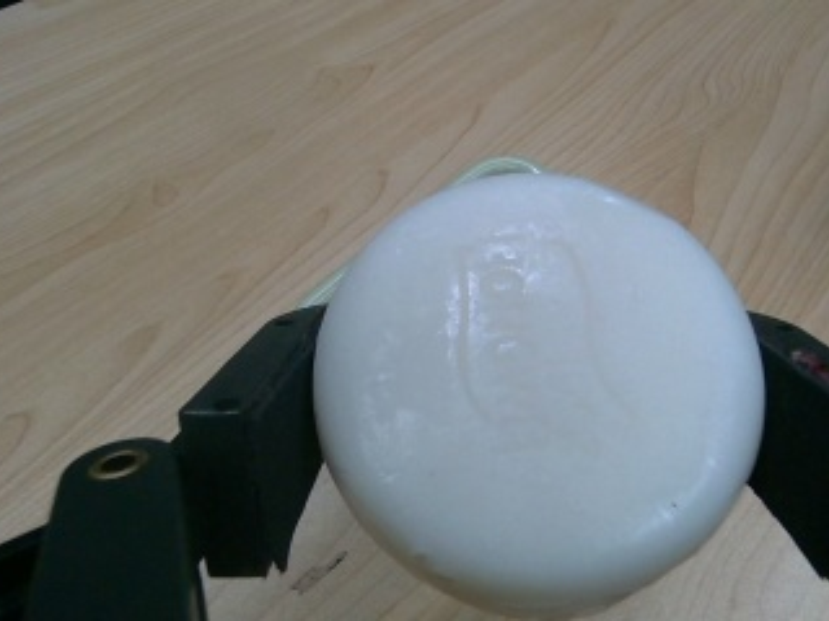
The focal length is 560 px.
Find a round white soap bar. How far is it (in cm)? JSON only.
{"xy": [540, 371], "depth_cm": 7.3}
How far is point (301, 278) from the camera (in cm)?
22.9
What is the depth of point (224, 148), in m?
0.263
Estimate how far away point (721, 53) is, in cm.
31.7
